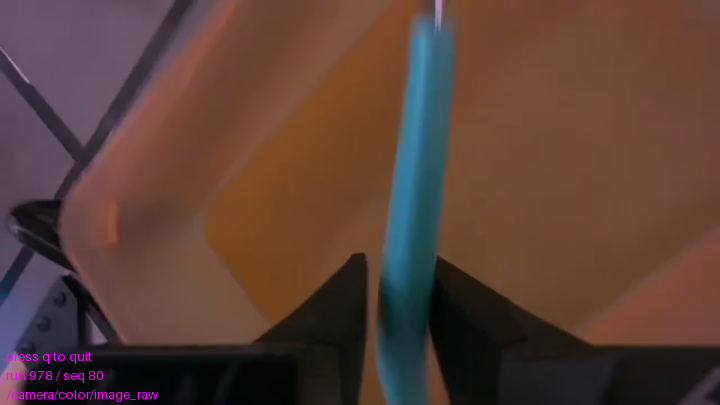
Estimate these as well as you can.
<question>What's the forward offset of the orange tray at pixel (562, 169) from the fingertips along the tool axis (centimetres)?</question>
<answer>About 4.8 centimeters.</answer>
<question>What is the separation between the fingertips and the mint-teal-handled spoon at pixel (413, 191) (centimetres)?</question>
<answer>roughly 3.2 centimeters</answer>
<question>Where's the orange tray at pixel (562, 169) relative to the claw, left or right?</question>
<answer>Confirmed: right.</answer>
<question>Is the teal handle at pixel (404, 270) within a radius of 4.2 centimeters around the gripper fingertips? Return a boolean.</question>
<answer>True</answer>
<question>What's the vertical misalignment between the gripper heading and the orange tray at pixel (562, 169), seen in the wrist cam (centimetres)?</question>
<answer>Moving 1.9 centimeters up aligns it.</answer>
